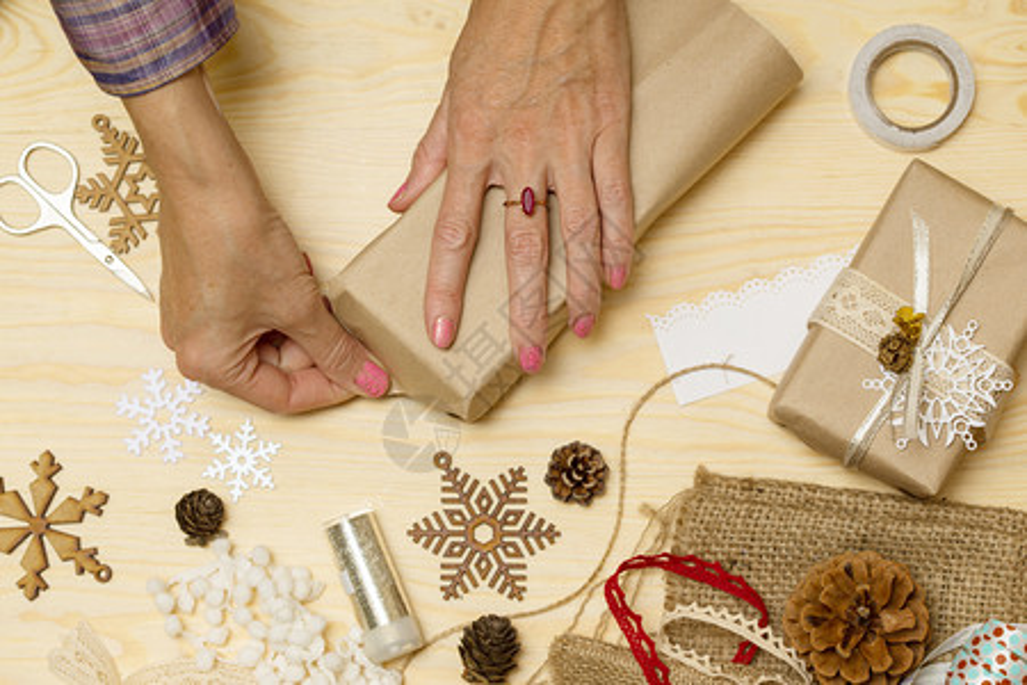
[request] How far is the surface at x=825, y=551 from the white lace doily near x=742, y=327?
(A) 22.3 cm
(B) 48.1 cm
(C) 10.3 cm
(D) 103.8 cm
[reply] C
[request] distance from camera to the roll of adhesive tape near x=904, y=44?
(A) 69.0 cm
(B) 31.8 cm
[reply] A
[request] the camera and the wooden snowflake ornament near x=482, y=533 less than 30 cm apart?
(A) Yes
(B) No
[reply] B
